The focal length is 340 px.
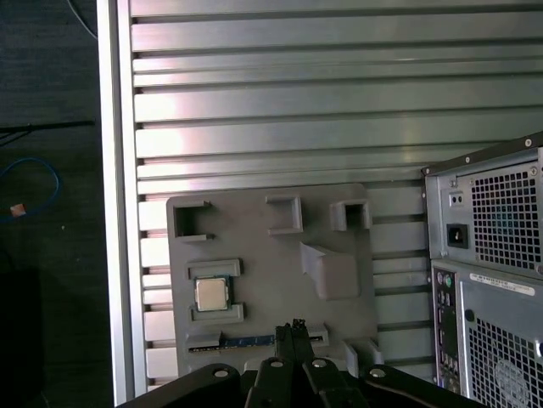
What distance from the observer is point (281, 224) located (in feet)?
1.197

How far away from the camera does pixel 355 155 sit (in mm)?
378

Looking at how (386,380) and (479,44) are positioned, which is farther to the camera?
(479,44)

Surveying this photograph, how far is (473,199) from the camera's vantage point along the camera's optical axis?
0.312 metres

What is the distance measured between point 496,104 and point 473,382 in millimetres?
301

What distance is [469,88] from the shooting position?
1.266 ft

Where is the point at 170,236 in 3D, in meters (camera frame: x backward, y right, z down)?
(-0.361, -0.109, 0.031)

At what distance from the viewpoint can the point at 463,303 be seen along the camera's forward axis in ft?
1.017

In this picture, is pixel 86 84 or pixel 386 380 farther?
pixel 86 84

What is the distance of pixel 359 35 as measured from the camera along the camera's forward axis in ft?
1.253

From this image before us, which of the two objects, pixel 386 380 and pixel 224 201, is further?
pixel 224 201

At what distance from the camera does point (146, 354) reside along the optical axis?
362 millimetres

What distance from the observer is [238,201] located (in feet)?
1.194

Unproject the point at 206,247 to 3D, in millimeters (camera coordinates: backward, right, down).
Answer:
(-361, -70, 42)

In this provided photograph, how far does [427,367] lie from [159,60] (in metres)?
0.456

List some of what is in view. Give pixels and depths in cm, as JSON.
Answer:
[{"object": "cpu", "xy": [210, 294], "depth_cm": 34.6}]

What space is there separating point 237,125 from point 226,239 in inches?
4.97

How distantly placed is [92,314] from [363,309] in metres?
1.138
